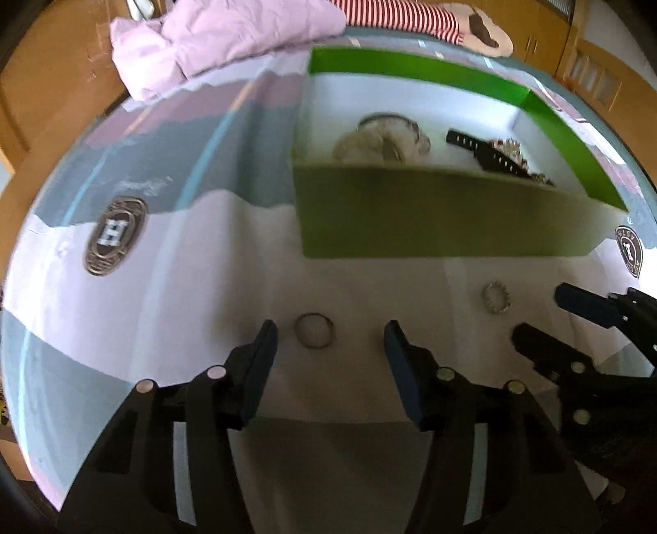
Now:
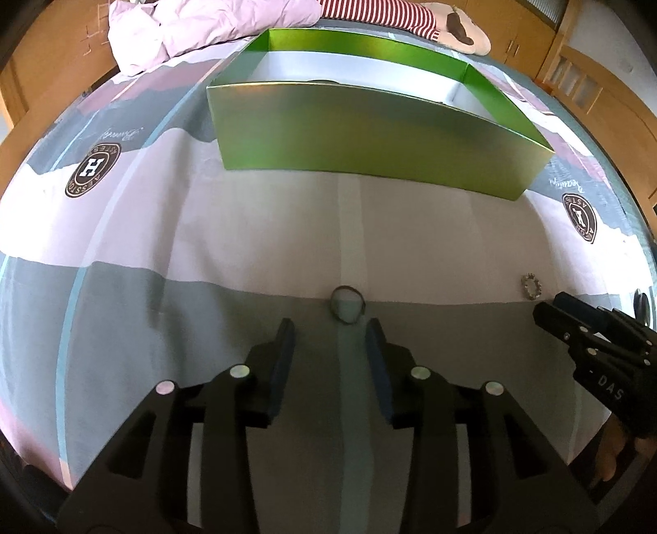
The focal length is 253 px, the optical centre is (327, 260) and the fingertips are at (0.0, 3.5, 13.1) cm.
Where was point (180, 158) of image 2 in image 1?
[239, 238]
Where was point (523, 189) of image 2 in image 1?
[594, 247]
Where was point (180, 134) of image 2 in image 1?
[230, 199]
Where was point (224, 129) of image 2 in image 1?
[310, 215]
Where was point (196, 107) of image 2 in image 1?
[241, 156]
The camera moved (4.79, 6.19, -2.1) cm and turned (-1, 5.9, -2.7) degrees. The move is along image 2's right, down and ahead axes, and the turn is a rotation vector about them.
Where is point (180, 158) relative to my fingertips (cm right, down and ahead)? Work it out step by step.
Match in image 1: (239, 238)
Lens distortion: too large to triangulate
Estimated depth ≈ 16.6 cm
Right of the camera ≈ -11.9 cm
Down from the camera ≈ -8.2 cm
From the fingertips = (right, down, depth) - fingertips = (-11.9, -8.2, 16.6) - (0.0, 3.5, 13.1) = (-11.9, -11.7, 3.5) cm
Between the fingers? no
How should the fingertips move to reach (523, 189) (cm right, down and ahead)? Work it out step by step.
Match in image 1: (594, 247)
Lens distortion: too large to triangulate
Estimated depth ≈ 18.3 cm
Right of the camera ≈ 19.0 cm
Down from the camera ≈ -6.8 cm
From the fingertips = (right, down, depth) - fingertips = (19.0, -6.8, 18.3) - (0.0, 3.5, 13.1) = (19.0, -10.3, 5.2) cm
Between the fingers? no
